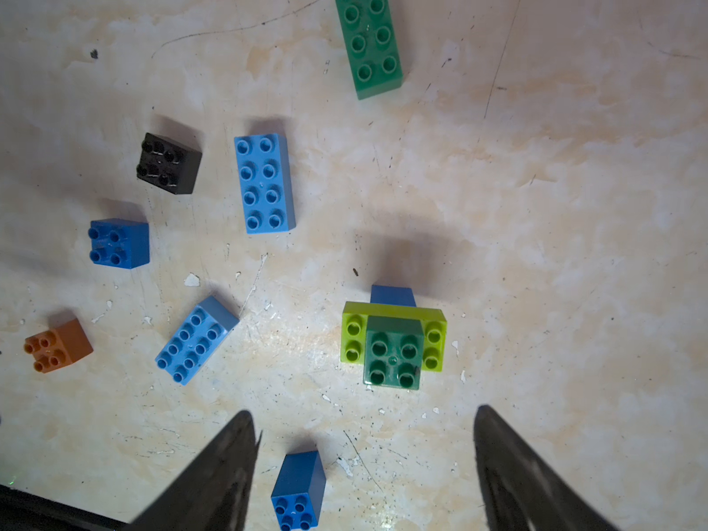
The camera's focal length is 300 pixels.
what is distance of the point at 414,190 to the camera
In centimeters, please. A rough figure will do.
Roughly 22 cm

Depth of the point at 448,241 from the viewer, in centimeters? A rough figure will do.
Roughly 23 cm

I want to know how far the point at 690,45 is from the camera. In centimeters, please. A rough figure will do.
Roughly 18 cm

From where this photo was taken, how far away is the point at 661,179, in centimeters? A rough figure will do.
Roughly 20 cm

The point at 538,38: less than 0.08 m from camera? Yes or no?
No

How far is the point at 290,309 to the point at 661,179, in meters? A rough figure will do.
Roughly 0.29 m

